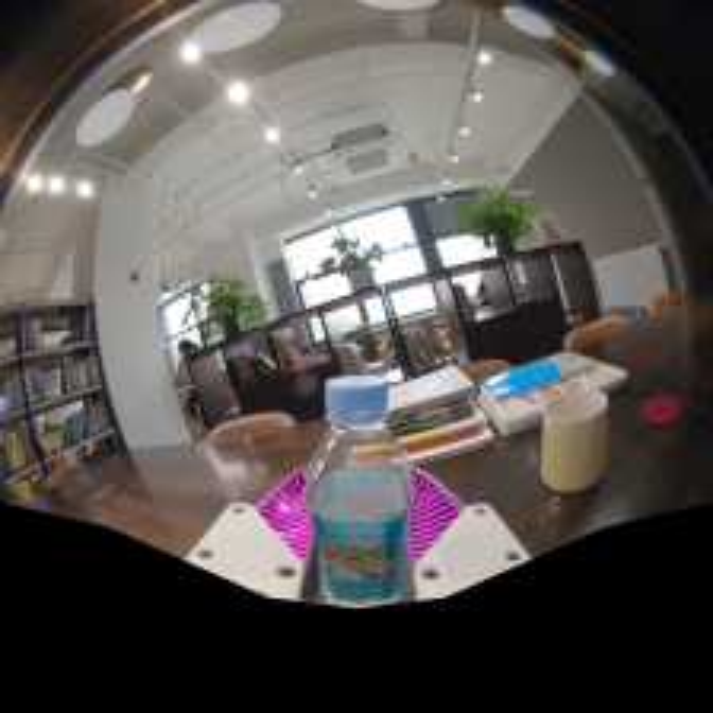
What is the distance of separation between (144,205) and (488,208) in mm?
4442

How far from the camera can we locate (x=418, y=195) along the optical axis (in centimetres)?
550.2

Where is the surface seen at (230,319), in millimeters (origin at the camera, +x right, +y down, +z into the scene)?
(-887, -250, 1802)

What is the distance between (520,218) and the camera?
1.427m

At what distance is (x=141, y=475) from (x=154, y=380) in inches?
103.67

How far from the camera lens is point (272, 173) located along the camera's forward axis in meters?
3.974

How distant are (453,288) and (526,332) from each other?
53.0 centimetres

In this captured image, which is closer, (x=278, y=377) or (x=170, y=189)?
(x=278, y=377)

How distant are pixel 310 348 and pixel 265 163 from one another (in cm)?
421.0

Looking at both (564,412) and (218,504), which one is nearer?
(564,412)

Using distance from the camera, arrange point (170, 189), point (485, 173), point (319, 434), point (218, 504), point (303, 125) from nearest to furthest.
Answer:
point (218, 504) < point (319, 434) < point (303, 125) < point (170, 189) < point (485, 173)

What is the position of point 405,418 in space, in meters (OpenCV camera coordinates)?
(0.081, 0.106, 0.457)

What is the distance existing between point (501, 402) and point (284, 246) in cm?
666.4

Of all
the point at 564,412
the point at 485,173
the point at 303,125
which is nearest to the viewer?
the point at 564,412

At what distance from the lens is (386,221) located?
19.156 ft

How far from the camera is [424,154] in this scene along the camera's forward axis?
4.411 m

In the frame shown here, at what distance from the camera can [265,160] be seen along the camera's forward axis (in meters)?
3.558

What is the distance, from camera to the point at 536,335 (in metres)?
1.430

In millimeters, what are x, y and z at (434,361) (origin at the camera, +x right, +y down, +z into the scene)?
(465, 34, 1645)

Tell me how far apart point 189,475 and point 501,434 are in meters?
0.722

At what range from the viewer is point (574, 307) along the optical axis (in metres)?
1.640

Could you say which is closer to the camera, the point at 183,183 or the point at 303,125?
the point at 303,125

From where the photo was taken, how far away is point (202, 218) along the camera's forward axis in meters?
4.538
